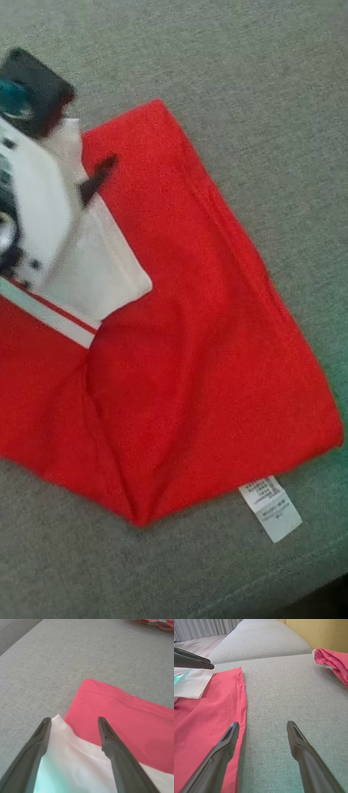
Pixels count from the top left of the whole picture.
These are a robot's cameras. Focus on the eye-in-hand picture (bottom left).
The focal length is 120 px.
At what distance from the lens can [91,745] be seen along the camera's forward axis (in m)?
0.11

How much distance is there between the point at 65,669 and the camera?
174 mm

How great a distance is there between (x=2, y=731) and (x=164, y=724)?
0.593 ft

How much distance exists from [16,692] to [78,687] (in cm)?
8.4

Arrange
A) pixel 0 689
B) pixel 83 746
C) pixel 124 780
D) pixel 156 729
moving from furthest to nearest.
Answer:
pixel 0 689 → pixel 156 729 → pixel 83 746 → pixel 124 780

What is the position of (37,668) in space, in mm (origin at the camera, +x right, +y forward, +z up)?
(-76, 174, 58)

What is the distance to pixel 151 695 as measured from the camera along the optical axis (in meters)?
0.17

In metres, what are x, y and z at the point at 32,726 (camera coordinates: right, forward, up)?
(-0.062, 0.127, -0.023)

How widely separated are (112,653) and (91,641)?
0.04 meters

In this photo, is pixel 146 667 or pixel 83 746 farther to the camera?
pixel 146 667

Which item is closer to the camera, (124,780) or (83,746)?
(124,780)

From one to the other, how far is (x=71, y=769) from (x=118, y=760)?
4.8cm

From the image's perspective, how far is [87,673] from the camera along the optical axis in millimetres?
172

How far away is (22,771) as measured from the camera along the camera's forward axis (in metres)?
0.05

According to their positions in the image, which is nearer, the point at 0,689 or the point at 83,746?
the point at 83,746

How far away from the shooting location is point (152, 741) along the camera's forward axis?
12.7 cm

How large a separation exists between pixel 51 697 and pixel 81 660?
0.08 metres

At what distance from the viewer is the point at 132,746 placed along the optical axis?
12.3cm

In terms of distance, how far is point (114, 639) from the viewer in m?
0.22

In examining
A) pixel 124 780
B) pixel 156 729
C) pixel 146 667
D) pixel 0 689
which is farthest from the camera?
pixel 146 667

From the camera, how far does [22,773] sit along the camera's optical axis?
54 mm

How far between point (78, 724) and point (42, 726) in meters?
0.05

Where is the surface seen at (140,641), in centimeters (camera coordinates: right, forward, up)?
(9.6, 22.4, 11.5)
